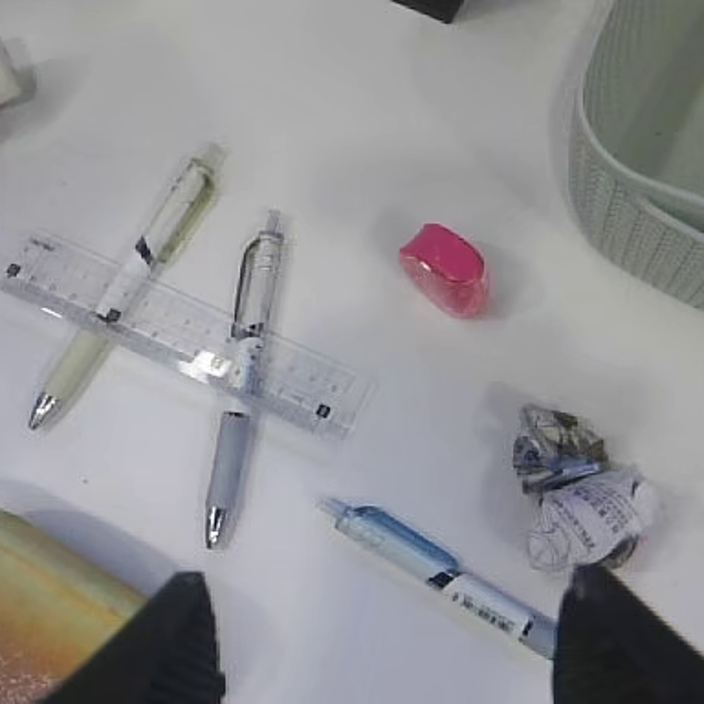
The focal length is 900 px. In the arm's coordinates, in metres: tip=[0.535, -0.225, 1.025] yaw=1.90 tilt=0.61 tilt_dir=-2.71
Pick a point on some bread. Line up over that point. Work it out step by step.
Bread: pixel (11, 605)
Where the gripper would land: (411, 580)
Offset right in the image ≈ -0.133 m
Offset up in the image ≈ -0.006 m
Image right, in the arm's axes = (cos(yaw), sin(yaw)) = (cos(1.90), sin(1.90)) = (-0.323, 0.946)
Image up, in the arm's axes = (-sin(yaw), cos(yaw)) = (-0.946, -0.323)
Move = offset right × image right + offset up × image up = -0.133 × (-0.323, 0.946) + (-0.006) × (-0.946, -0.323) = (0.049, -0.124) m
Target = tip + move = (0.535, -0.225) + (0.049, -0.124) = (0.584, -0.349) m
Distance to move = √(0.049² + (-0.124)²) = 0.133 m
Lined up already (within 0.02 m)? 0.133 ≥ 0.02, so no
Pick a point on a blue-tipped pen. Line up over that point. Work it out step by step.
Blue-tipped pen: pixel (440, 574)
Where the gripper would land: (411, 580)
Offset right in the image ≈ 0.011 m
Offset up in the image ≈ 0.001 m
Image right, in the arm's axes = (cos(yaw), sin(yaw)) = (cos(1.90), sin(1.90)) = (-0.323, 0.946)
Image up, in the arm's axes = (-sin(yaw), cos(yaw)) = (-0.946, -0.323)
Move = offset right × image right + offset up × image up = 0.011 × (-0.323, 0.946) + 0.001 × (-0.946, -0.323) = (-0.004, 0.010) m
Target = tip + move = (0.535, -0.225) + (-0.004, 0.010) = (0.531, -0.215) m
Distance to move = √((-0.004)² + 0.010²) = 0.011 m
Lined up already (within 0.02 m)? 0.011 < 0.02, so yes
